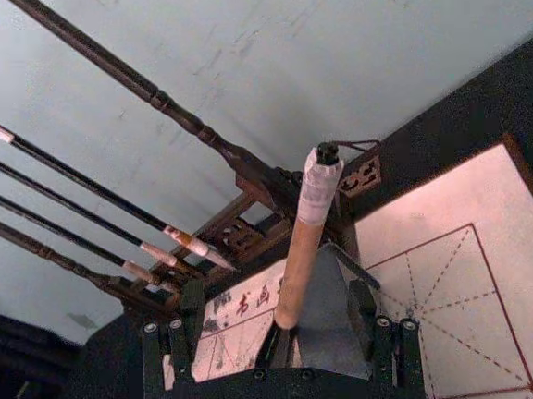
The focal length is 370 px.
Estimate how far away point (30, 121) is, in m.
0.43
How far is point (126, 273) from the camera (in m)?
0.66
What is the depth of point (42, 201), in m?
0.54
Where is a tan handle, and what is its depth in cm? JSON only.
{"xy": [305, 237], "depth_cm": 16.5}
